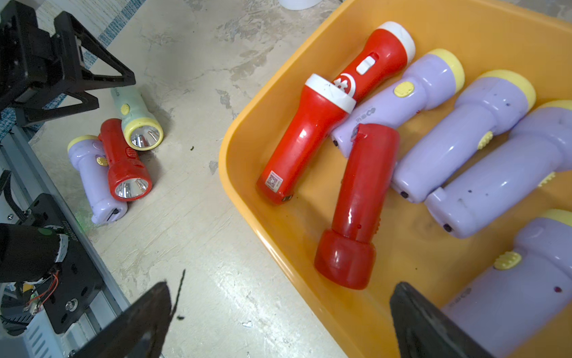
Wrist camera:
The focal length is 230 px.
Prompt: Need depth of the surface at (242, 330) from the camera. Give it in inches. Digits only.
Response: 9.1

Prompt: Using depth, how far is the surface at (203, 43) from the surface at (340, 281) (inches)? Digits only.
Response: 14.9

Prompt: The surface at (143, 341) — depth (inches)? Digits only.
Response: 3.2

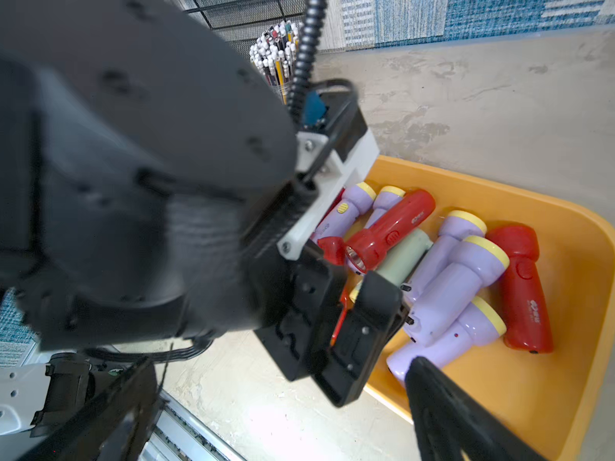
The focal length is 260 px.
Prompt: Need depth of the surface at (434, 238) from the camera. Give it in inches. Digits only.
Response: 14.9

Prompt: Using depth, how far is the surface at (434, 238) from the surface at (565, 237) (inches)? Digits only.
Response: 4.9

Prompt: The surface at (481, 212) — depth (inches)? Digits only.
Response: 13.8

